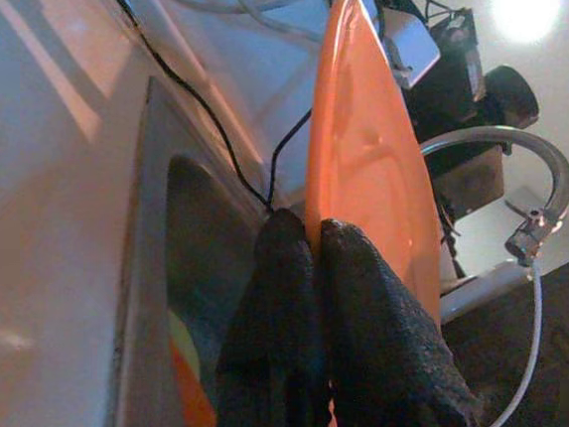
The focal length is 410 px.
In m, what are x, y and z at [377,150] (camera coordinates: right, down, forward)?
(0.047, -0.032, 0.202)

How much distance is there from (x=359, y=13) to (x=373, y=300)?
0.136 meters

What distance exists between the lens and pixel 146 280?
0.184 meters

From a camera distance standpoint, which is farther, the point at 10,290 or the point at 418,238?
the point at 418,238

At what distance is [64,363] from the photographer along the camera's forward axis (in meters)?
0.124

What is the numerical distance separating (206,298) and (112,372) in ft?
1.348

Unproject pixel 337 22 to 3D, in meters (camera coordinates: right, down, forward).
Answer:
(0.014, -0.052, 0.107)

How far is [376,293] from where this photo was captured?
6.8 centimetres

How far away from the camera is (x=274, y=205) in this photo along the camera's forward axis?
0.572m

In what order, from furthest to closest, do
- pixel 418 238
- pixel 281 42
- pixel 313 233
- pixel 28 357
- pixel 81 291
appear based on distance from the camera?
1. pixel 281 42
2. pixel 418 238
3. pixel 81 291
4. pixel 28 357
5. pixel 313 233

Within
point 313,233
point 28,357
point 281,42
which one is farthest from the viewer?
point 281,42

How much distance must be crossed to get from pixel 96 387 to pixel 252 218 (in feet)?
1.240

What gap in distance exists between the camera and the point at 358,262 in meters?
0.075

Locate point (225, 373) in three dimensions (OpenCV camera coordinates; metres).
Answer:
(-0.009, 0.025, 0.063)

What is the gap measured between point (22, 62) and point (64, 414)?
0.533 ft

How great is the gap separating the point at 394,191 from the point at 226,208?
271mm

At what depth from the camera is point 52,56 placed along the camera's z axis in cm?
21.8

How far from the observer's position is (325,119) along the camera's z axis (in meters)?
0.092

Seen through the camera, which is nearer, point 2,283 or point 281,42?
point 2,283

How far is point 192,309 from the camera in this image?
0.545m

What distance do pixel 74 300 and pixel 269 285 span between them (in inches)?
4.11

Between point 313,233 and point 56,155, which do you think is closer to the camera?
point 313,233

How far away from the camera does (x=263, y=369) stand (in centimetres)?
6.0
